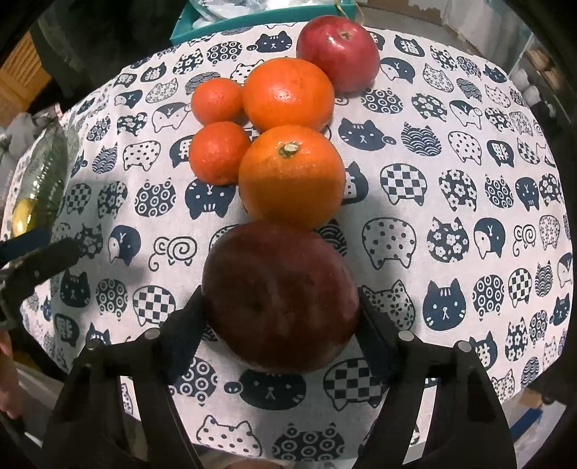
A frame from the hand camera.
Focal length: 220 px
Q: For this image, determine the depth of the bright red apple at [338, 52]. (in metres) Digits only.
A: 0.118
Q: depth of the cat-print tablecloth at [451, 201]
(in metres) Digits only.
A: 0.134
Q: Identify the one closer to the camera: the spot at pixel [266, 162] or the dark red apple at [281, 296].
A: dark red apple at [281, 296]
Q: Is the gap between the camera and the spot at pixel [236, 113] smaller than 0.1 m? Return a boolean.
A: False
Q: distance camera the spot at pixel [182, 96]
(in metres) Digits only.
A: 0.182
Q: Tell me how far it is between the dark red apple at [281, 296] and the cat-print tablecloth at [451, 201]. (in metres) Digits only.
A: 0.154
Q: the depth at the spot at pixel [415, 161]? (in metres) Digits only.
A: 0.145
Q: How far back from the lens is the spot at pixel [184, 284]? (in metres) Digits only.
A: 0.144
